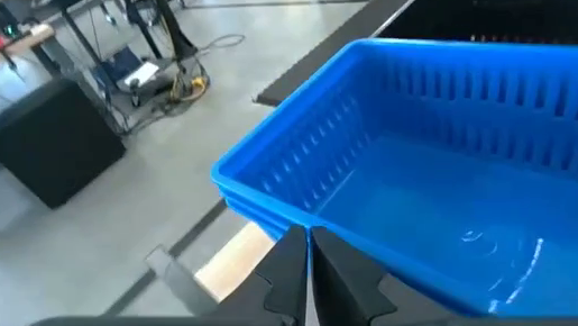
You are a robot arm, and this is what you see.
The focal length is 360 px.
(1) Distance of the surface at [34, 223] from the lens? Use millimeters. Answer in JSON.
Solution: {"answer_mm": 2380}
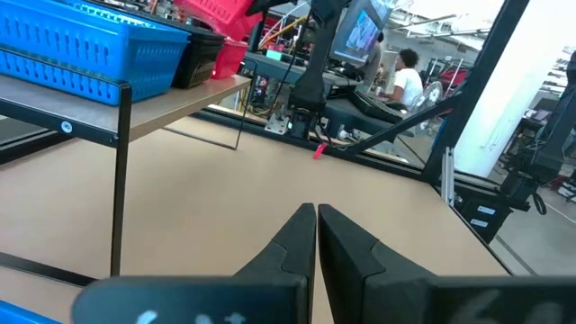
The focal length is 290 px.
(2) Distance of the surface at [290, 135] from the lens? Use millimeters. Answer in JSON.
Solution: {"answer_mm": 742}
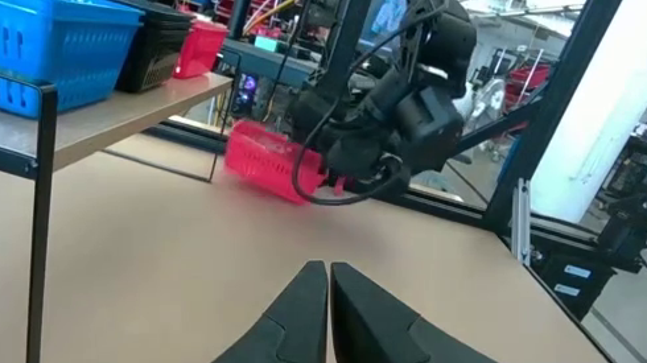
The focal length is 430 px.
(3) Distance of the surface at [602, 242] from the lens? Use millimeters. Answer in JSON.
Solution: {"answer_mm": 794}
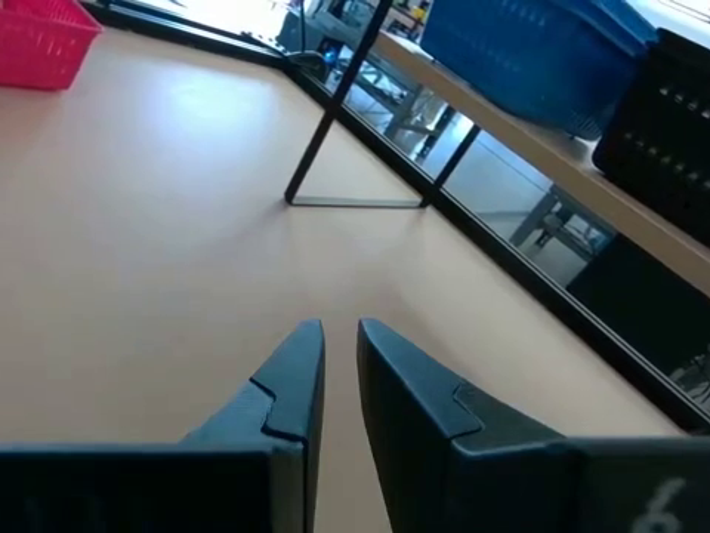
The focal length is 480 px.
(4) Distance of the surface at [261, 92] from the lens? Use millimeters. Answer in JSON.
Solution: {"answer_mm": 613}
